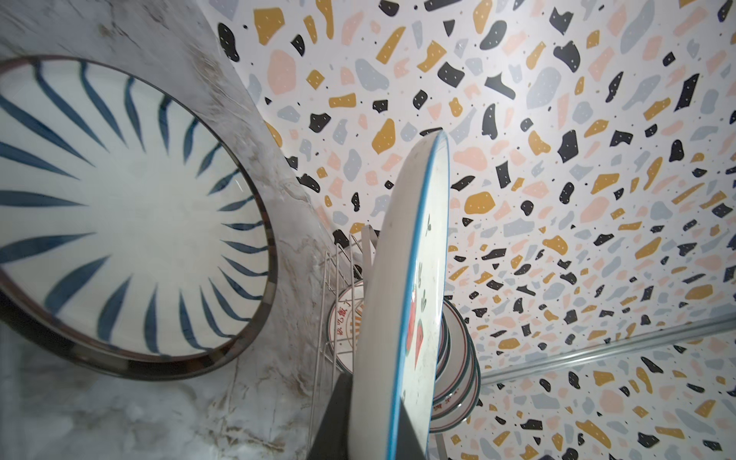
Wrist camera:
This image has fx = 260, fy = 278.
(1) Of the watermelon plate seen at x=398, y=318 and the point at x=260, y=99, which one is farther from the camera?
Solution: The point at x=260, y=99.
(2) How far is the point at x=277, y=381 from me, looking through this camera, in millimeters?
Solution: 284 mm.
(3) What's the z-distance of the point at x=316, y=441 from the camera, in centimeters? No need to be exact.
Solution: 6 cm.
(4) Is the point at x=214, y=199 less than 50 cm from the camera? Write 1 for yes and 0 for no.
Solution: 1
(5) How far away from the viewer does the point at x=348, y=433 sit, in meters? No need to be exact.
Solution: 0.06 m.
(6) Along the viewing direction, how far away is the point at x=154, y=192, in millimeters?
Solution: 195 mm.
